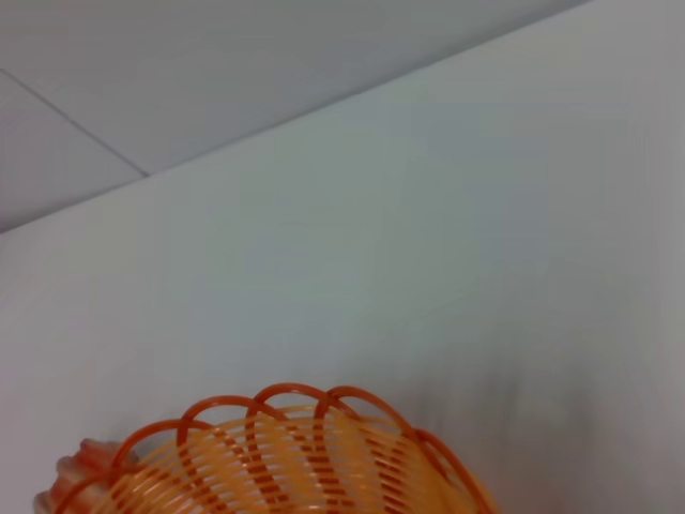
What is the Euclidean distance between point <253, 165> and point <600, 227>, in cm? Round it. 26 centimeters
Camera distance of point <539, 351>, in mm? 243 millimeters
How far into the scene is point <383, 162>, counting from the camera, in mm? 360 millimeters
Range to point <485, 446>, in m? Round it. 0.24 meters
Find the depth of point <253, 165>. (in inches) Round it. 18 inches
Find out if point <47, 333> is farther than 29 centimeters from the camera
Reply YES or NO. YES
